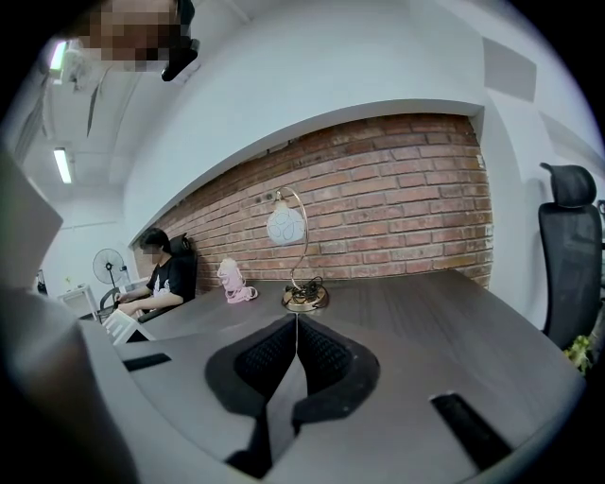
depth of the surface at (344,203)
A) 22.5 inches
B) 11.0 inches
Answer: A
Find which of the surface at (341,246) and the surface at (372,343) lies farther from the camera.
A) the surface at (341,246)
B) the surface at (372,343)
Answer: A
how far away is the surface at (382,166) from the camera in this shot
A) 13.1 inches
B) 19.3 inches
Answer: B
Estimate the distance that separates the surface at (341,246) and the surface at (241,211).
A) 7.8 inches
B) 4.6 inches
C) 13.3 inches
D) 22.6 inches
Answer: D
